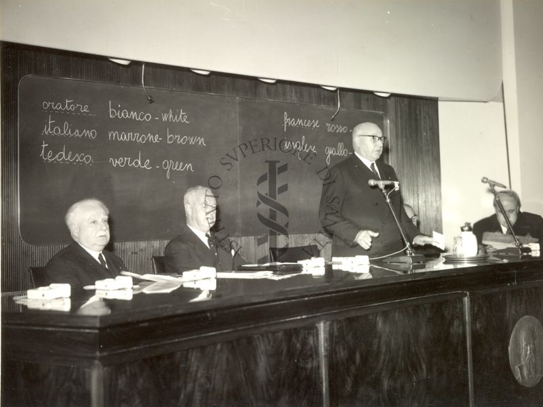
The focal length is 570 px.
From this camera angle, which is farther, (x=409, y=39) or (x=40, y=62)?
(x=409, y=39)

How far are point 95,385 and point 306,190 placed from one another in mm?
3425

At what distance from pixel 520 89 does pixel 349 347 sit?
4.41 meters

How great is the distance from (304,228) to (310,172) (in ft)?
1.56

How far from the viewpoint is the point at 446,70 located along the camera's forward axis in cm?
526

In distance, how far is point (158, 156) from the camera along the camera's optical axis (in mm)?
3991

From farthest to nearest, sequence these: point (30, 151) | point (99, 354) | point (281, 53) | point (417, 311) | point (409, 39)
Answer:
point (409, 39), point (281, 53), point (30, 151), point (417, 311), point (99, 354)

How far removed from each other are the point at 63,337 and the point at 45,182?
2.17 m

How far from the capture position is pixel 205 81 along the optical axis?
4.25 metres

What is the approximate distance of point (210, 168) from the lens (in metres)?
4.23

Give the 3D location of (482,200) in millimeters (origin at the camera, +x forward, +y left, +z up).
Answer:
(5729, -2134, 31)

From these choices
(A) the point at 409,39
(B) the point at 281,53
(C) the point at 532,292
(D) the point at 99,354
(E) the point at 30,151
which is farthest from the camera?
(A) the point at 409,39

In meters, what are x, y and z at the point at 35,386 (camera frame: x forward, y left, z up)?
(1.61, 0.67, -0.52)

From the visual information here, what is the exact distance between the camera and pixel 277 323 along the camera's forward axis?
1945 mm

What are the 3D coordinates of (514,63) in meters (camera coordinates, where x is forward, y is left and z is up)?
(5.60, -2.40, 1.38)

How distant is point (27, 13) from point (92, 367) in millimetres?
2370

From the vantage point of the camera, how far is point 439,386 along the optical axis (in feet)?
8.01

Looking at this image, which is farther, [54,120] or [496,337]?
[54,120]

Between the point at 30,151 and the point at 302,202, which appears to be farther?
the point at 302,202

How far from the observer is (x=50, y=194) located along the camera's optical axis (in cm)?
350

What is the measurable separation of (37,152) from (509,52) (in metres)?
4.53

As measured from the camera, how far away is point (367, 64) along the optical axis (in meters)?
4.79

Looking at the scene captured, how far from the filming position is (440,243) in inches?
109
